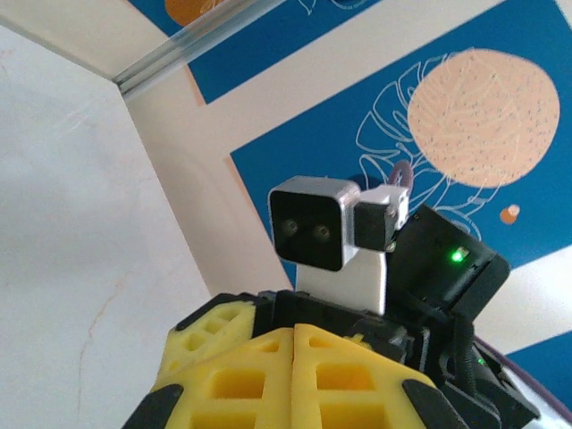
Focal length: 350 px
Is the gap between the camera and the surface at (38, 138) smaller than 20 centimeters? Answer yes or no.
No

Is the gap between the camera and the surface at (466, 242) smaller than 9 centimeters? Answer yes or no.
No

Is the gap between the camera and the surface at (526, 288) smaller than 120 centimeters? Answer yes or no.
Yes

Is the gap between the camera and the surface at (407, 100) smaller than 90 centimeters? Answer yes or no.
Yes

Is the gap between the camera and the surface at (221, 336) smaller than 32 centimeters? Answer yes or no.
Yes

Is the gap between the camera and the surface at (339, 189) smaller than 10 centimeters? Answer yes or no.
No

